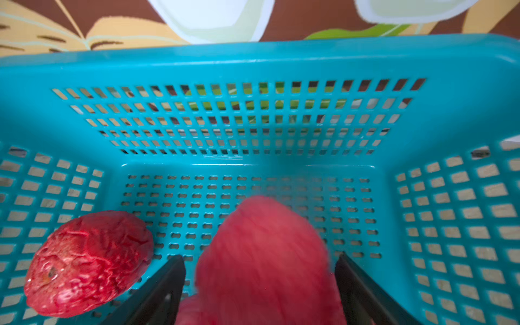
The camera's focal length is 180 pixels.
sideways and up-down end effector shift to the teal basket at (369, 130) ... 90mm right, 42mm up
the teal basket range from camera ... 151mm
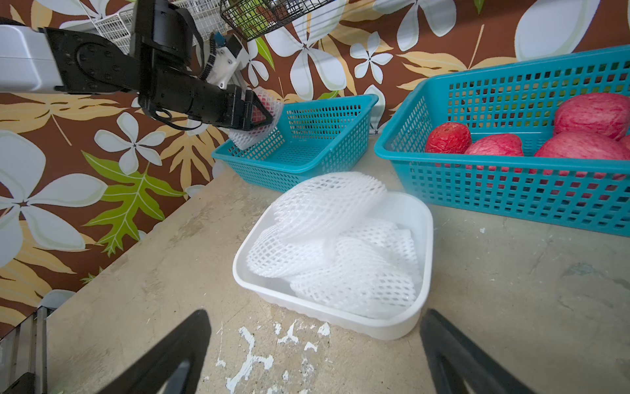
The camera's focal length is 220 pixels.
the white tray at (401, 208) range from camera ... 292mm
